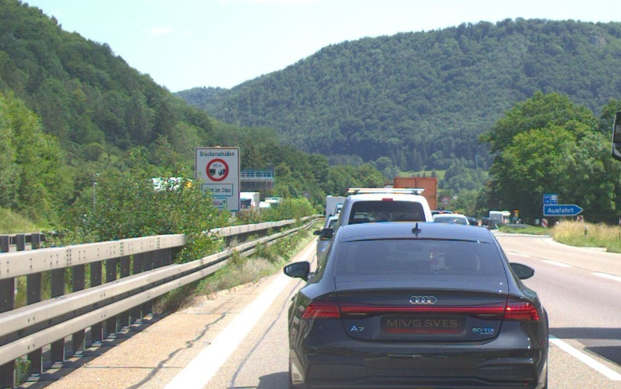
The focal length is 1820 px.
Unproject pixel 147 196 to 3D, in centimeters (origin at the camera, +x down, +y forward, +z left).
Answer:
(3, 2896, 258)

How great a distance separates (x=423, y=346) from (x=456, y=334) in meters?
0.23

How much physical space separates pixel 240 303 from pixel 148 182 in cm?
243

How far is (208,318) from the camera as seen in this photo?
25002mm

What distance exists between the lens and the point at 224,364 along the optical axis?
17.8 meters

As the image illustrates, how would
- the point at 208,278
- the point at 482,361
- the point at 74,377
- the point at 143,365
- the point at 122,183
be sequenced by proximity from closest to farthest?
the point at 482,361, the point at 74,377, the point at 143,365, the point at 208,278, the point at 122,183

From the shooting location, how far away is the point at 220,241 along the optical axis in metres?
29.5

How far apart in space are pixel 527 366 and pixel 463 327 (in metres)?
0.50

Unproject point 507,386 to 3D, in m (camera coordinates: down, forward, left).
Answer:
(1.26, 11.97, -1.30)

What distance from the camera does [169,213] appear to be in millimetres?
28310

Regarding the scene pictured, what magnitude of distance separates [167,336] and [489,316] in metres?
9.89

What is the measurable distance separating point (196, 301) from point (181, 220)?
1394 mm

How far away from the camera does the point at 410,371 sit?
39.3 ft

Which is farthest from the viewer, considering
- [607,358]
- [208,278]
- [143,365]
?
[208,278]

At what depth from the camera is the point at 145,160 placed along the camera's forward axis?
28.8 meters

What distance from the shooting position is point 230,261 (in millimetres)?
33267

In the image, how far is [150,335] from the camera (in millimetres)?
21538

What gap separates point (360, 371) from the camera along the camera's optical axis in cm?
1202

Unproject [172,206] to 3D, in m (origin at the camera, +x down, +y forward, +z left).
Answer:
(0.18, 28.23, 2.13)

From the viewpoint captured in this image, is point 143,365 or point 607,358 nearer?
point 143,365

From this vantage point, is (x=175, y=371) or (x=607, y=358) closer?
(x=175, y=371)

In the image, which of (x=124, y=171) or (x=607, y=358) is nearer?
(x=607, y=358)

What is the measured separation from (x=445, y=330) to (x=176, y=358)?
21.9 feet
